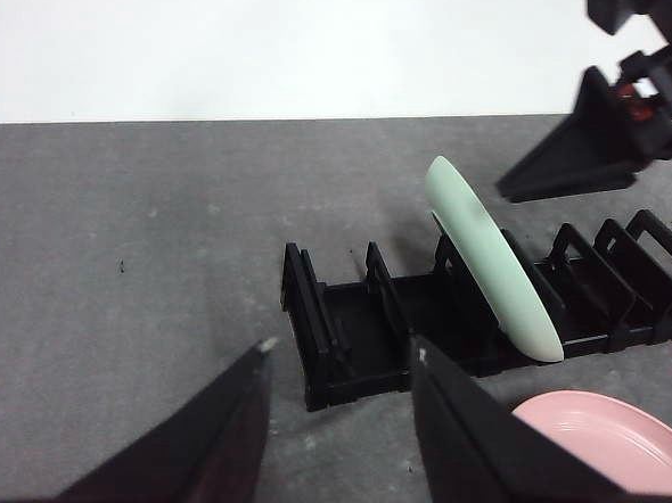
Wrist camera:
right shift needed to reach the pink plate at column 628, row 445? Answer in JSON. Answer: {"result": true}
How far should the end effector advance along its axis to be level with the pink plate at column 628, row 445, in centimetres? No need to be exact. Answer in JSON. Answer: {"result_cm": 24}
